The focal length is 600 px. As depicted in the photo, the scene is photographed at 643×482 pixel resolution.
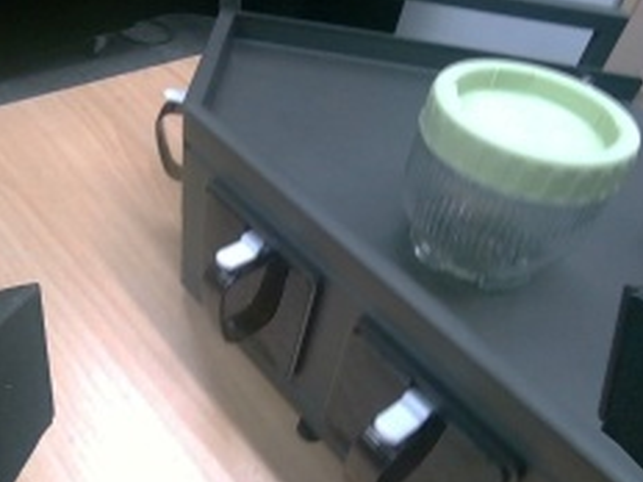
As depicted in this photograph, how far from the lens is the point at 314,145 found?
325 millimetres

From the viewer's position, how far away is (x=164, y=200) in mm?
458

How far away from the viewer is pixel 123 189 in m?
0.458

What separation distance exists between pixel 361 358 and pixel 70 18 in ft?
5.594

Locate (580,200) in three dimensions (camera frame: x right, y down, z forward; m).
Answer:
(0.091, -0.014, 0.221)

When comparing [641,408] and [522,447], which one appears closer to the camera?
[641,408]

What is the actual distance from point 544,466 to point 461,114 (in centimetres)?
12.6

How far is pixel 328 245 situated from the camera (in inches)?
9.94

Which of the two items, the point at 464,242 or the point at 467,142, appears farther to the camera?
the point at 464,242

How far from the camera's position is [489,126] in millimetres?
241

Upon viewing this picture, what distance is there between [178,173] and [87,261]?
87 mm

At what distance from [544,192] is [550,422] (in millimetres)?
78

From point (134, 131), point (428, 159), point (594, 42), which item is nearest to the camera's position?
point (428, 159)

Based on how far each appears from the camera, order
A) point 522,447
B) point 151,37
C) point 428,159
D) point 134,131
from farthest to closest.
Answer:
point 151,37 → point 134,131 → point 428,159 → point 522,447

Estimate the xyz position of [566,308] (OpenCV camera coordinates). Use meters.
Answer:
(0.105, 0.030, 0.268)

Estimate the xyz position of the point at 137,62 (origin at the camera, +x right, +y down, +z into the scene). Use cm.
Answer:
(-56.0, -54.1, 180.4)

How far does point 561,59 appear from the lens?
156.9 centimetres

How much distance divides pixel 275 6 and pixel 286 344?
5.064 feet

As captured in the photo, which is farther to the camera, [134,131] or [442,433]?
[134,131]

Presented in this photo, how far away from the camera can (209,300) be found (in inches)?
11.42

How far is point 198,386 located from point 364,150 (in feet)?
0.537

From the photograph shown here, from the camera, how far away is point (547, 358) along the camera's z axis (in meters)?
0.244

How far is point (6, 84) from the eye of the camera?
1606 mm
